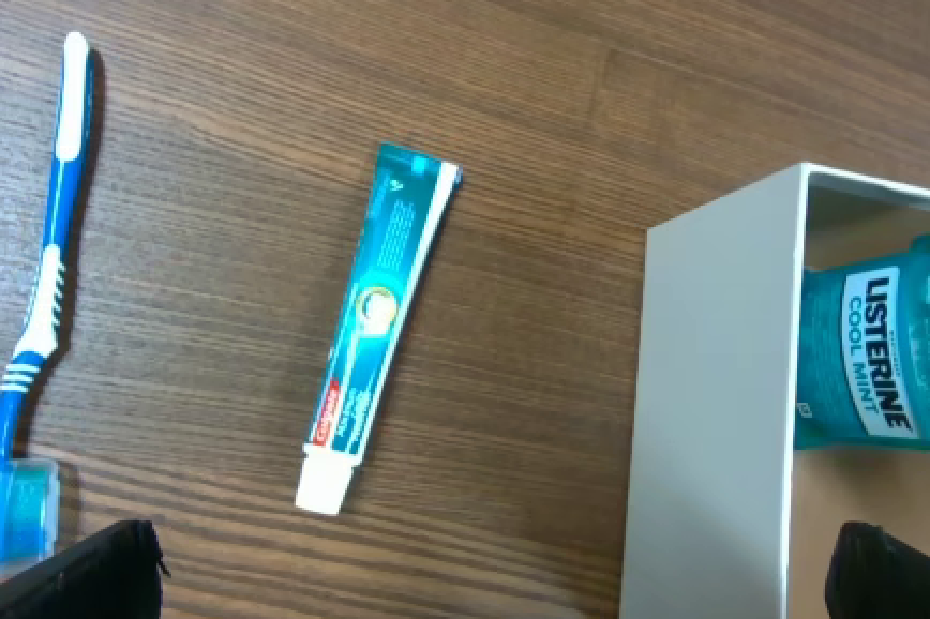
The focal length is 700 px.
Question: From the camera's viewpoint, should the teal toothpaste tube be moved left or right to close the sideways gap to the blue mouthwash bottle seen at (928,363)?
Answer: right

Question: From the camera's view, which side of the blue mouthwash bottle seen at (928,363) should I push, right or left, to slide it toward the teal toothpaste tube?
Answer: right

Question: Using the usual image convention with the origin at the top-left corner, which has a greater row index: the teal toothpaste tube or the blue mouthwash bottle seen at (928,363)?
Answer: the blue mouthwash bottle

